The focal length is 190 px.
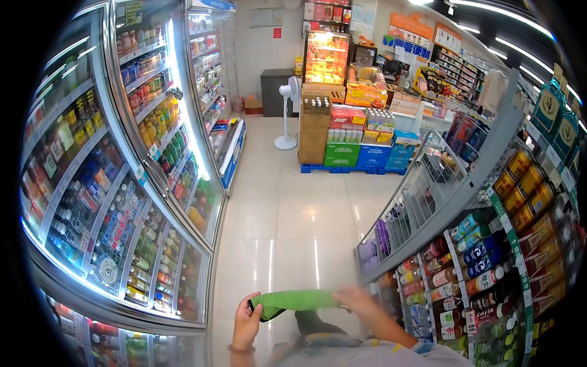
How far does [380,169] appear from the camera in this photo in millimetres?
2519

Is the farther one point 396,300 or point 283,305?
point 396,300

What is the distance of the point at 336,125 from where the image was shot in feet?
6.439

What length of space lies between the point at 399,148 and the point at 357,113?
75.9 centimetres

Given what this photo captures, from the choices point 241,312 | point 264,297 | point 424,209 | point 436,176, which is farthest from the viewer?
point 424,209

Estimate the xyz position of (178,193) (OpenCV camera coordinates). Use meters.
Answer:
(-0.896, 0.063, 1.084)

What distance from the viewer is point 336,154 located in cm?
224.0

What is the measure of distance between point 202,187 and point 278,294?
4.822ft

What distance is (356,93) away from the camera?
1.917 m

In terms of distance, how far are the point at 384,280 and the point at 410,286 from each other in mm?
284

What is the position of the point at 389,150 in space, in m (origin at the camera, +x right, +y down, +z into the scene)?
(1.079, -0.444, 2.291)

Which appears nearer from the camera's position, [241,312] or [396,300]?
[241,312]

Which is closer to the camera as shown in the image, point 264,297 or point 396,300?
point 264,297

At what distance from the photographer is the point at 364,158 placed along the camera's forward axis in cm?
232.8

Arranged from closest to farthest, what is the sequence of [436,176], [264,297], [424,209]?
1. [264,297]
2. [436,176]
3. [424,209]

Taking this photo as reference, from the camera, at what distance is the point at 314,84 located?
1.823 meters

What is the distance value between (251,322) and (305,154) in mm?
1997

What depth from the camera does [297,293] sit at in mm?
455

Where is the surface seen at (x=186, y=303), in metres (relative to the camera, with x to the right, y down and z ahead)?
(-0.871, 0.861, 0.936)

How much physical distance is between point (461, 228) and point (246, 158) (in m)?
2.609

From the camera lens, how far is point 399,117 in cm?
212.2

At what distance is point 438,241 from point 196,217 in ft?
5.464

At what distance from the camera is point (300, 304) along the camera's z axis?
1.487 feet
